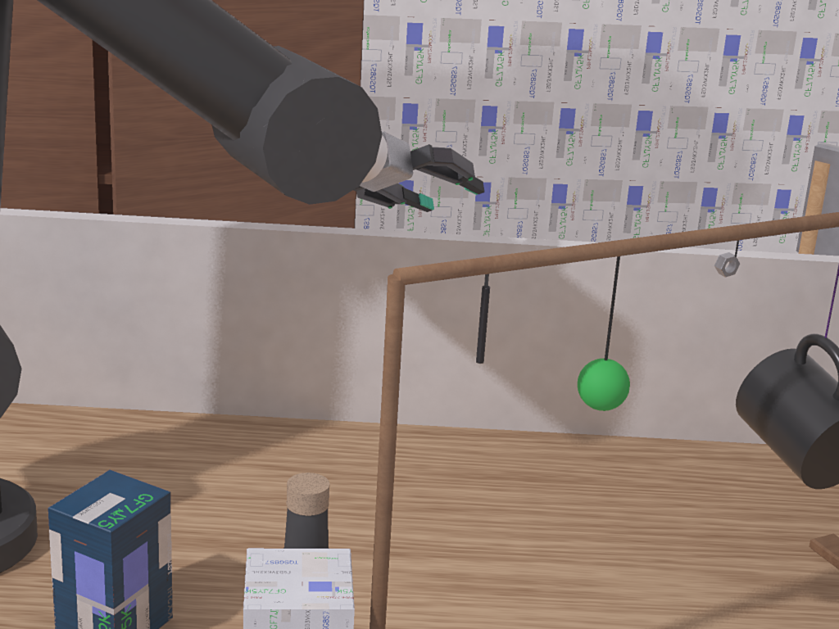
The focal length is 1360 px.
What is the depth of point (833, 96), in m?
3.543
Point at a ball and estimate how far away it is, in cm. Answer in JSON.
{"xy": [603, 384], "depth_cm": 101.0}
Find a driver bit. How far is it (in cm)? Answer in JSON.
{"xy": [482, 324], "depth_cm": 95.0}
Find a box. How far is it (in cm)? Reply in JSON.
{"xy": [111, 555], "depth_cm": 108.1}
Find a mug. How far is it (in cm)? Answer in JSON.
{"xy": [796, 410], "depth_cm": 111.9}
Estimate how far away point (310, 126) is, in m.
1.120
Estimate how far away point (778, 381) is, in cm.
114.2
